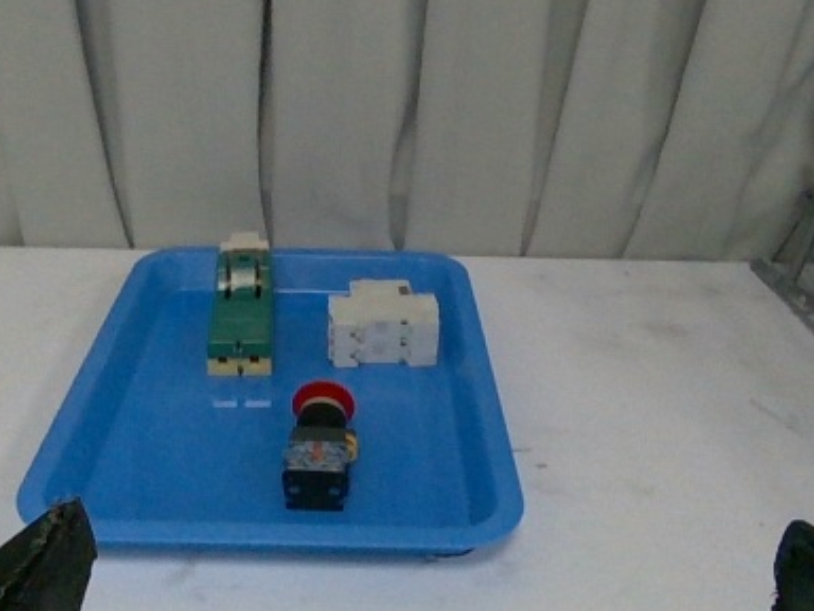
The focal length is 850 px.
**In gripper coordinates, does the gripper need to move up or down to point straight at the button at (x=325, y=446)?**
down

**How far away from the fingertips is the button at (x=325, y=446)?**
approx 37.2 cm

